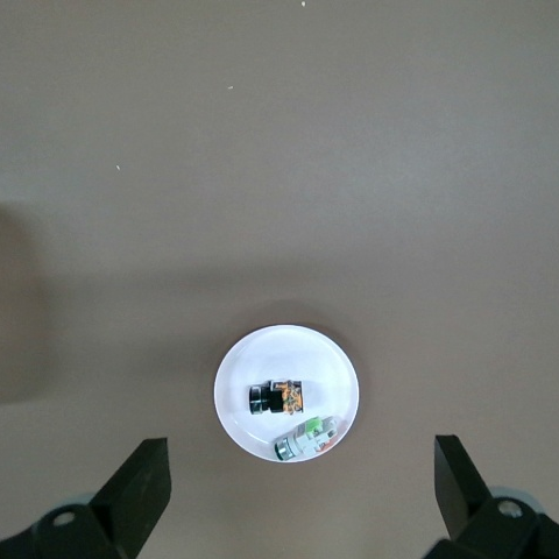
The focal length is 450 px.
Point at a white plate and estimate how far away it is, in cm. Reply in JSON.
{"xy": [246, 369], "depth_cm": 58.1}
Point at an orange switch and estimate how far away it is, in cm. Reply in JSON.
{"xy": [276, 400], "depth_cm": 56.1}
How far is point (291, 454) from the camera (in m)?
0.570
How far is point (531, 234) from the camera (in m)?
0.566
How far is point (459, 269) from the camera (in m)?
0.571
